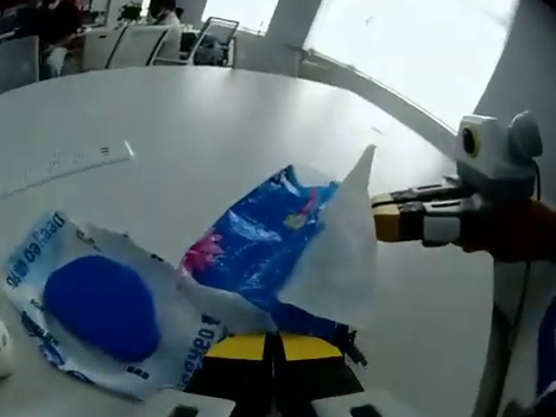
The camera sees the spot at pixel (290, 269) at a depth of 0.108 m.
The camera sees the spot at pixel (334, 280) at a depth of 0.106 m.
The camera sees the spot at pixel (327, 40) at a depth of 2.098 m.
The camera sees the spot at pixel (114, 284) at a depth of 0.167 m.
